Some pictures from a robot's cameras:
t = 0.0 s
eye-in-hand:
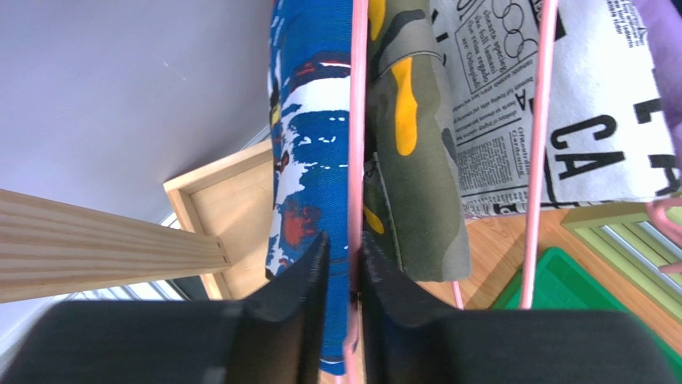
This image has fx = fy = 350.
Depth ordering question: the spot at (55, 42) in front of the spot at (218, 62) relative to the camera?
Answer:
yes
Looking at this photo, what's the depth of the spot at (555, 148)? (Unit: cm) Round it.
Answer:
23 centimetres
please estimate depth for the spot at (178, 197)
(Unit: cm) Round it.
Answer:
48 centimetres
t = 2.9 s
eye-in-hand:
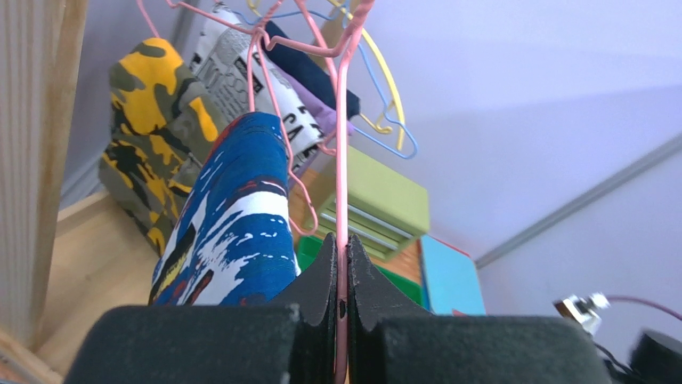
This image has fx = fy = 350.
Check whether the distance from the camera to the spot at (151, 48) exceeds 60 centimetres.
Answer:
no
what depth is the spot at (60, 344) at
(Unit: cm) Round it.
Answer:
48 centimetres
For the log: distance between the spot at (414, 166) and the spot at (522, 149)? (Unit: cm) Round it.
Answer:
31 centimetres
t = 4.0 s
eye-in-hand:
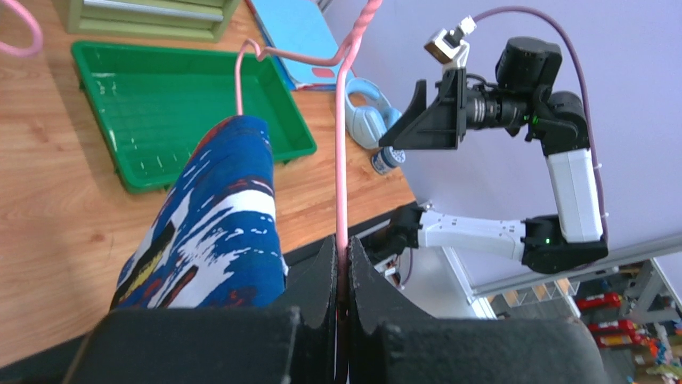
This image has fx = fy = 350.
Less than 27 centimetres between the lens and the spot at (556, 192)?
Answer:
no
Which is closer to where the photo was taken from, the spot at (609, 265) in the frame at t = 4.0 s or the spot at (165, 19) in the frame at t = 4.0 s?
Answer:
the spot at (165, 19) in the frame at t = 4.0 s
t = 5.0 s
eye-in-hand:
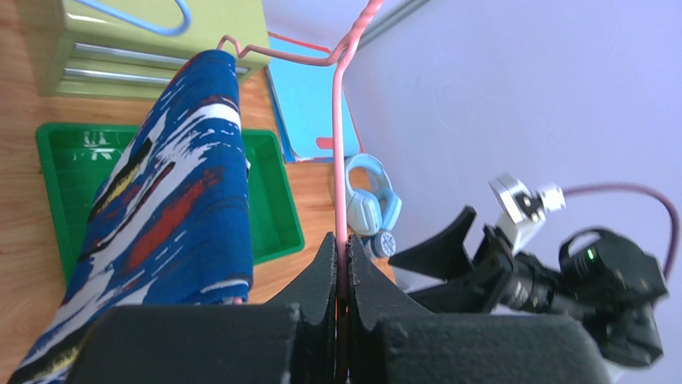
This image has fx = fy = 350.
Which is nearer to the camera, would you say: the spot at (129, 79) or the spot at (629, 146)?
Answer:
the spot at (129, 79)
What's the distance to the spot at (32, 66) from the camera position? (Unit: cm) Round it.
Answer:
48 centimetres
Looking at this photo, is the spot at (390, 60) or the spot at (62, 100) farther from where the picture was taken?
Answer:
the spot at (390, 60)
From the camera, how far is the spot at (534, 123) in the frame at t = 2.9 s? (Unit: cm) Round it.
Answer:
94 centimetres
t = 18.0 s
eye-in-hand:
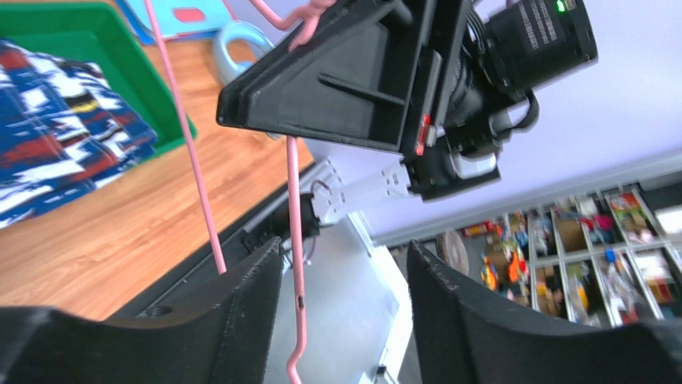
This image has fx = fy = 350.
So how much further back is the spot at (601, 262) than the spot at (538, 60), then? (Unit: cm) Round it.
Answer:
408 centimetres
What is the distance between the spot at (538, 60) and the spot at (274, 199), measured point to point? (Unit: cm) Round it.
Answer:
65 centimetres
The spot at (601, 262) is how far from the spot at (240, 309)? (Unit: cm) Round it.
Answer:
537 centimetres
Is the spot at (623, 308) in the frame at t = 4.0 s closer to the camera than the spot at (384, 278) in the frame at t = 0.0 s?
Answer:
no
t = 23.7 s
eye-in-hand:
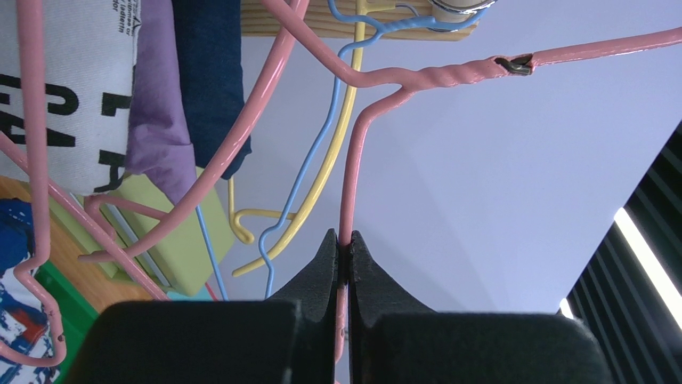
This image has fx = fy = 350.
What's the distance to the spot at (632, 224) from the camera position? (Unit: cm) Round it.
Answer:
262 centimetres
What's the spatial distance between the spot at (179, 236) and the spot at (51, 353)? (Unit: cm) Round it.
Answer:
24 centimetres
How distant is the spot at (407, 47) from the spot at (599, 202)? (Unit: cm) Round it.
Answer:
47 centimetres
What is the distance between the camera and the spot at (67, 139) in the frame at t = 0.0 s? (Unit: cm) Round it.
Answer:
30 centimetres
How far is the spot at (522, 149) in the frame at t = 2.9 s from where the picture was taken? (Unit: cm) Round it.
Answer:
100 centimetres
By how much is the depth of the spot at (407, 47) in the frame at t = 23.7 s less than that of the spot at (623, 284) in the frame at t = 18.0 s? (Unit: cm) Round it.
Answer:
345 centimetres
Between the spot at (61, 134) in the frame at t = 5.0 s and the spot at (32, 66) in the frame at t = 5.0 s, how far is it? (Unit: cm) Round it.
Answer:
13 centimetres
